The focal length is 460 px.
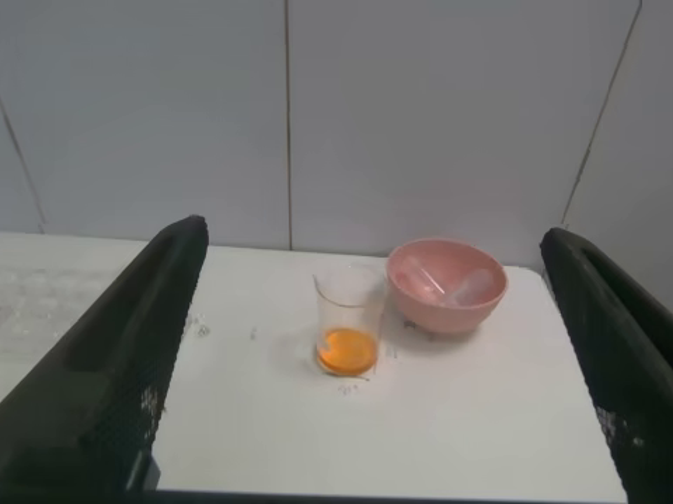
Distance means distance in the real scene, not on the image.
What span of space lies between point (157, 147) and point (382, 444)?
49.6 cm

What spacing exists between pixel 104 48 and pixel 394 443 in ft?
1.921

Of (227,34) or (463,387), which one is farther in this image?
(227,34)

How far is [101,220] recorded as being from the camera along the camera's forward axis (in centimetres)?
72.3

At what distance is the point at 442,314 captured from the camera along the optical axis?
51.4 centimetres

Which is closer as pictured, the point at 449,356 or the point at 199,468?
the point at 199,468

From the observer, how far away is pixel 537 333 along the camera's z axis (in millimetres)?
583

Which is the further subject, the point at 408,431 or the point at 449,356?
the point at 449,356

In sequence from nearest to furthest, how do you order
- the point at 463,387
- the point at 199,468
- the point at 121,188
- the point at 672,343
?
the point at 672,343
the point at 199,468
the point at 463,387
the point at 121,188

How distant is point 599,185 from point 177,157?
1.950ft

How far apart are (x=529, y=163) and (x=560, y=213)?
0.098m

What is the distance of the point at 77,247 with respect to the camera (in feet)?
2.382

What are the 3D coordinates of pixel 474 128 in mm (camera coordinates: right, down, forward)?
(181, -162, 598)

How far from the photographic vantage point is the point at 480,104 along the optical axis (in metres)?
0.580

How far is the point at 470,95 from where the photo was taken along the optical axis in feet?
1.888

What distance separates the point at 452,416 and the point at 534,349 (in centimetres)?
16.1

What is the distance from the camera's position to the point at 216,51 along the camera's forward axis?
0.568m

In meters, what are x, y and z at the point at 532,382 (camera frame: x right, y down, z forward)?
(0.223, 0.149, 0.515)

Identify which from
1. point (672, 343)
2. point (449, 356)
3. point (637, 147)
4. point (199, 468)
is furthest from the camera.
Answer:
point (637, 147)

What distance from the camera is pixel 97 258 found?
2.303 ft

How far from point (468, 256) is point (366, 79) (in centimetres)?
26.9

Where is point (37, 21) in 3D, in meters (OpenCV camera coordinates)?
(-0.374, -0.288, 0.566)

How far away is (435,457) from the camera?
43.4 cm
